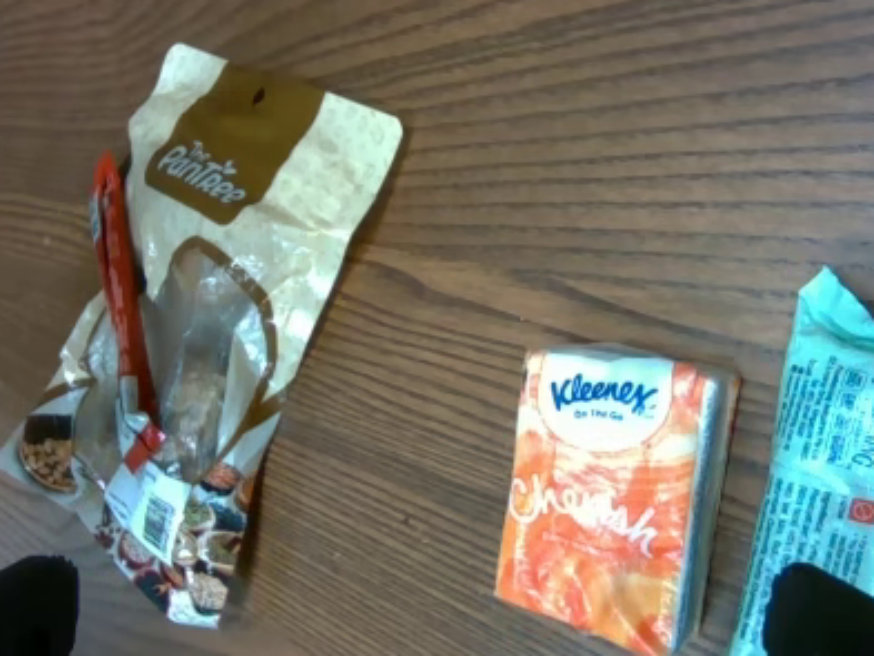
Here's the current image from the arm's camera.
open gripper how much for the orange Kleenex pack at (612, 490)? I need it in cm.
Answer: 5.1 cm.
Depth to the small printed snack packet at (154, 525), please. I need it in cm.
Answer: 29.3 cm.
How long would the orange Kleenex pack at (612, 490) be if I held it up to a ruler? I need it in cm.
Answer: 7.4 cm.
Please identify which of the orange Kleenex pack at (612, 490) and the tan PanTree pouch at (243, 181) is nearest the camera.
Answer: The orange Kleenex pack.
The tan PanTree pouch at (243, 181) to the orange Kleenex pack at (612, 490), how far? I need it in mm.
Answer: 182 mm.
